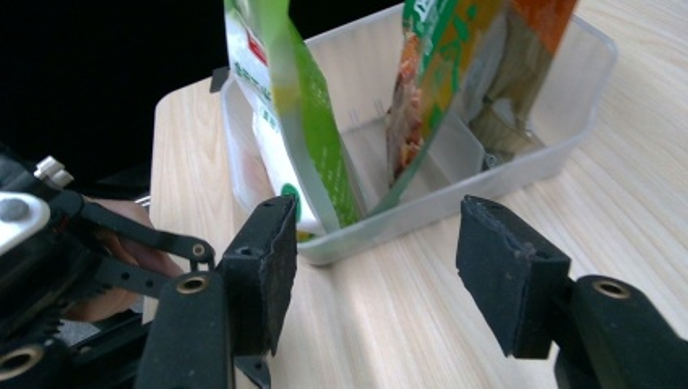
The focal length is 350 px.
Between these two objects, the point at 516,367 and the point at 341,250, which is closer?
the point at 516,367

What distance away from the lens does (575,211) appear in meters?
0.25

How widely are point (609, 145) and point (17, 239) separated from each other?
0.36m

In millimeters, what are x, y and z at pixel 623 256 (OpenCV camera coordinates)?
(179, 40, 223)

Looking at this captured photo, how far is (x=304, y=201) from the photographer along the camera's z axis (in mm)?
207

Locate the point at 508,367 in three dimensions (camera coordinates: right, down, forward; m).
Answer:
(0.096, 0.101, 0.204)

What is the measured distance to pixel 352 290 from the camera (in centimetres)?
25.1

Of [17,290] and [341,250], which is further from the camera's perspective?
[341,250]

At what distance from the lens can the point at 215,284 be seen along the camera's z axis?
2.67 inches

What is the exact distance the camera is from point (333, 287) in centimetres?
25.6

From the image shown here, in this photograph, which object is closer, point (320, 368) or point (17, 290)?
point (17, 290)

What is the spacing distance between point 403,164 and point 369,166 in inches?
4.27

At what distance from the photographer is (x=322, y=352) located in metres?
0.23

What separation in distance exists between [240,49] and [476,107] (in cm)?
16.1

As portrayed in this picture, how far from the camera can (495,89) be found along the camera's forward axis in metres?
0.22

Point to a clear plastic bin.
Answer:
(455, 203)

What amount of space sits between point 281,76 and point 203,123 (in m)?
0.27

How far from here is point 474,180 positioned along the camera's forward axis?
0.22 m
